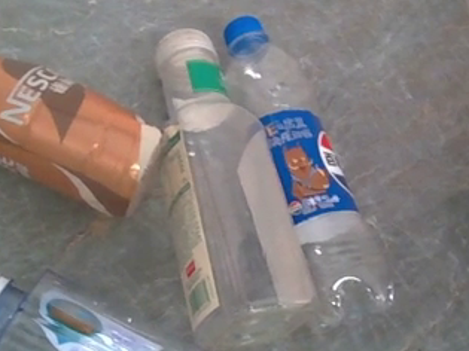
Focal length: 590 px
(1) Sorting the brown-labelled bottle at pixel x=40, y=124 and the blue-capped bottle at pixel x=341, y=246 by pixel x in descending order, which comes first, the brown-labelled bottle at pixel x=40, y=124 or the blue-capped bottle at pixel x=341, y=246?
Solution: the blue-capped bottle
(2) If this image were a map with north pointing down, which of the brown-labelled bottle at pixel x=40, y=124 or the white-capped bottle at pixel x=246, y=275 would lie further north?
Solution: the white-capped bottle
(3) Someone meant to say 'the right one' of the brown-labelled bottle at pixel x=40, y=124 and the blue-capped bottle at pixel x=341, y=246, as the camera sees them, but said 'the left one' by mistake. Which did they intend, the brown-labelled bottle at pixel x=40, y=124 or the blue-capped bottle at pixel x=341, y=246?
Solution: the blue-capped bottle
